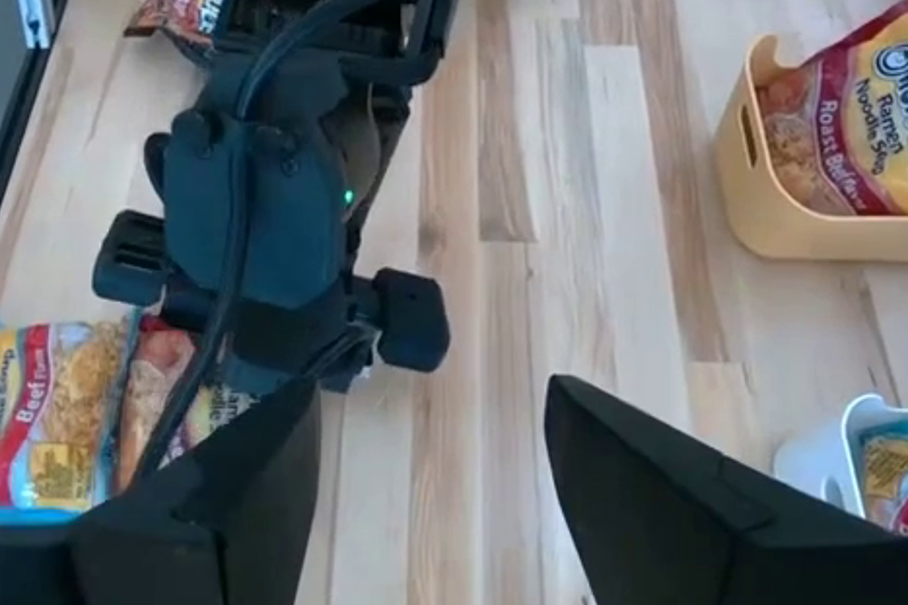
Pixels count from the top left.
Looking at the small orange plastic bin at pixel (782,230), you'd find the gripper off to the left in this shot.
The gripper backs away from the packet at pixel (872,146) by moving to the left.
